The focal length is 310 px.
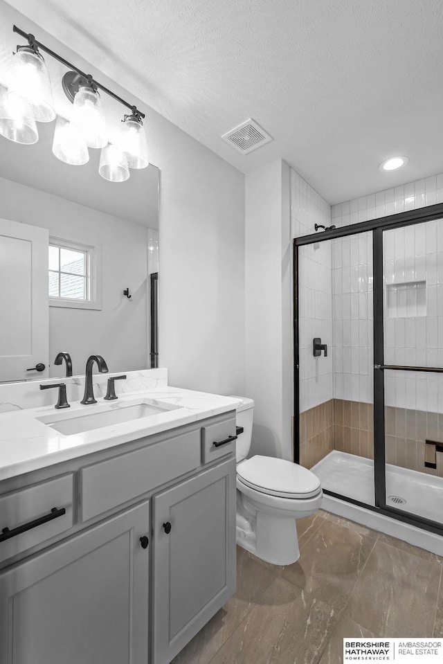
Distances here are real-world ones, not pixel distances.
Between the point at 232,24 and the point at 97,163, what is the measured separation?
2.64 feet

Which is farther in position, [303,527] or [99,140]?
[303,527]

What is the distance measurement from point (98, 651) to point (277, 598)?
0.87 metres

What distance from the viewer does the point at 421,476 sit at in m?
2.33

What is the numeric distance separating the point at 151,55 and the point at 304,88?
2.51 ft

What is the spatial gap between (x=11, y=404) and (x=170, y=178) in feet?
4.65

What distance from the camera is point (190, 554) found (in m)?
1.07

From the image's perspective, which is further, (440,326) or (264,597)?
(440,326)

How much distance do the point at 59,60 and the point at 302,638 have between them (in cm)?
247

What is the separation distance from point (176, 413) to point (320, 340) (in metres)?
1.91

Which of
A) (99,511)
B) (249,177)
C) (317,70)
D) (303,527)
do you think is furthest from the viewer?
(249,177)

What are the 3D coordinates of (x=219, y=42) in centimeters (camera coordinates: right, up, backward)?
(-1, 125, -134)

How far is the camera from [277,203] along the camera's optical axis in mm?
2174

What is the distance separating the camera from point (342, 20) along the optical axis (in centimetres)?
125

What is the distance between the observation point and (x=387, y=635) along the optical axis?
1.20 meters

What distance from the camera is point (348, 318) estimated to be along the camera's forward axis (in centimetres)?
286

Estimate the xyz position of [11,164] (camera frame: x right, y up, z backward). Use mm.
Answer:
(-820, 654, -1209)

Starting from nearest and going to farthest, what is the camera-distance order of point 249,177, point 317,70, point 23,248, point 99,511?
1. point 99,511
2. point 23,248
3. point 317,70
4. point 249,177

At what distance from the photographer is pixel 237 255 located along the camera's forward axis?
2281 millimetres

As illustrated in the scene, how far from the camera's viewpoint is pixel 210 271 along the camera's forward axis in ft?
6.70

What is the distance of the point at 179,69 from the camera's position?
58.0 inches

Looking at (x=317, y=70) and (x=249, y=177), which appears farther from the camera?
(x=249, y=177)

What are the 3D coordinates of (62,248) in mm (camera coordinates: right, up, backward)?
(-695, 366, -1355)
